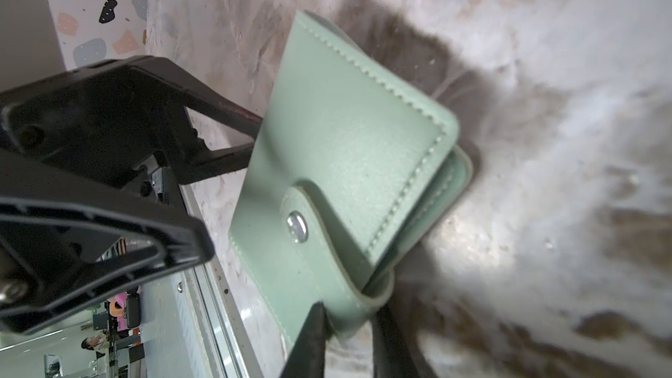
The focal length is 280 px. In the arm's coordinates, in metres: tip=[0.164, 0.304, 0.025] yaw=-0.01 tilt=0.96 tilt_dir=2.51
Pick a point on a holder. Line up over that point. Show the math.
Holder: pixel (346, 133)
Spot straight below the gripper: (367, 306)
Offset right in the image ≈ 0.014 m, ignoring height (the point only appears left of the landing spot because of the viewpoint)
Offset up in the image ≈ 0.055 m
Image right, in the arm's axes = (cos(yaw), sin(yaw)) = (cos(-0.01), sin(-0.01)) = (1.000, -0.010)
Image up, in the arm's axes = (-sin(yaw), cos(yaw)) = (0.010, 1.000)
Move = offset right · image right + offset up · image up = 0.014 · (1.000, -0.010) + 0.055 · (0.010, 1.000) = (0.015, 0.055) m
Goal = tip + move = (0.164, 0.304) + (0.015, 0.055) = (0.179, 0.359) m
Distance to move = √(0.015² + 0.055²) = 0.057 m
Lined up to begin with (within 0.02 m)? 0.057 ≥ 0.02, so no
